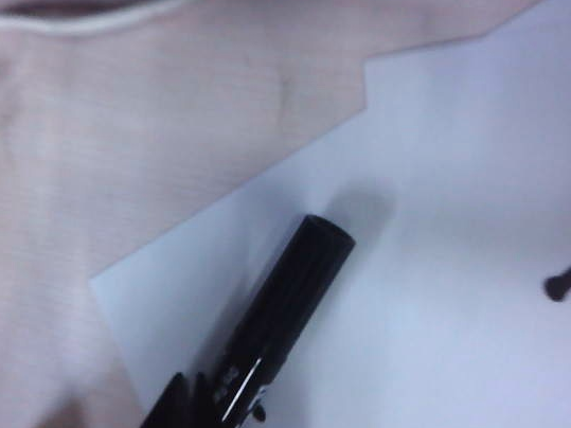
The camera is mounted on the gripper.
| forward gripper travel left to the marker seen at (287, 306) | 3.0cm |
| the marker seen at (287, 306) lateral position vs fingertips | right: 2.1cm |
